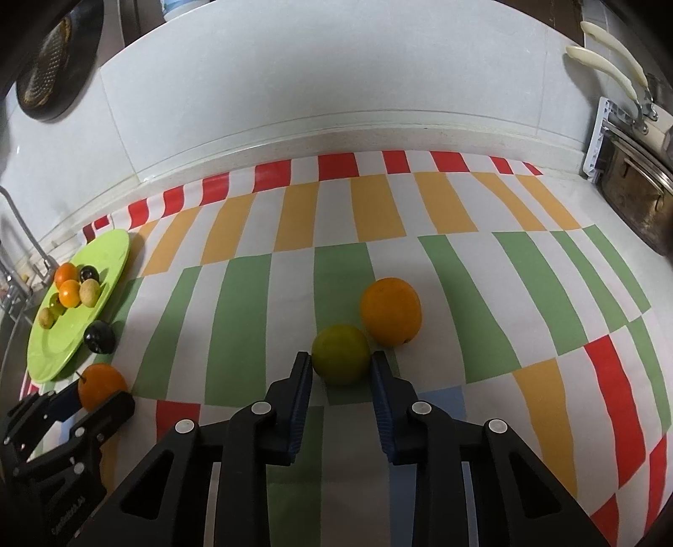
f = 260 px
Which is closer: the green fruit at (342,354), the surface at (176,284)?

green fruit at (342,354)

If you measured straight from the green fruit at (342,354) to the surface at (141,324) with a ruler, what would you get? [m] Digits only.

0.166

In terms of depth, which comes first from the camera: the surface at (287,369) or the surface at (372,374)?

surface at (372,374)

